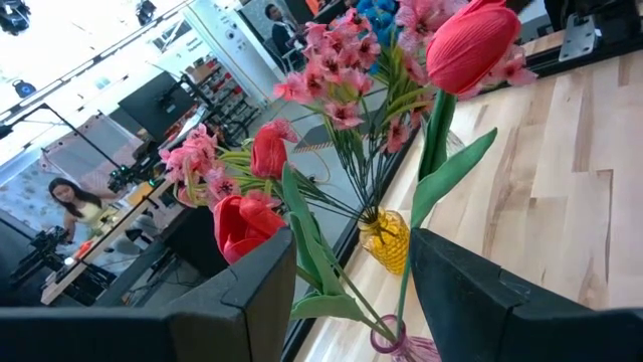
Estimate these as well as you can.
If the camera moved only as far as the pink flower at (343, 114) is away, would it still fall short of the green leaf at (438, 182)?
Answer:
no
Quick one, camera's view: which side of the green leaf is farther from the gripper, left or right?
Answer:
right
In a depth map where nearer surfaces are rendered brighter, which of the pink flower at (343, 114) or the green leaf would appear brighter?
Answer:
the green leaf
